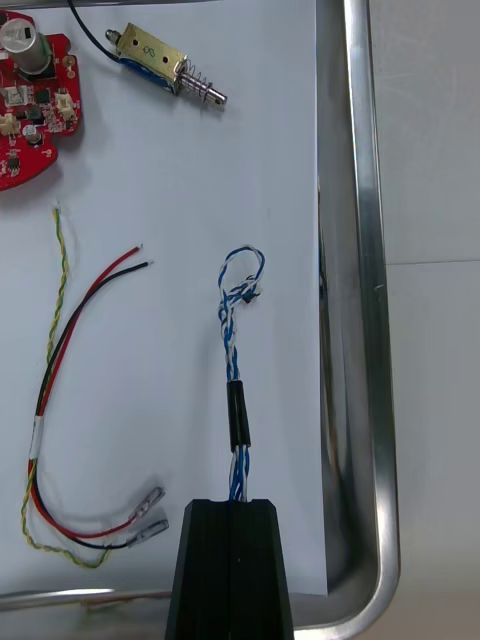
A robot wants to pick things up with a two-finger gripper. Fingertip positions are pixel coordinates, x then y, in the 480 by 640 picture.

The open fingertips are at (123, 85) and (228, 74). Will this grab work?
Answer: No

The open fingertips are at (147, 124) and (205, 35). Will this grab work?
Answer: Yes

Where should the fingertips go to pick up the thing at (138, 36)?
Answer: [[151, 107], [182, 36]]

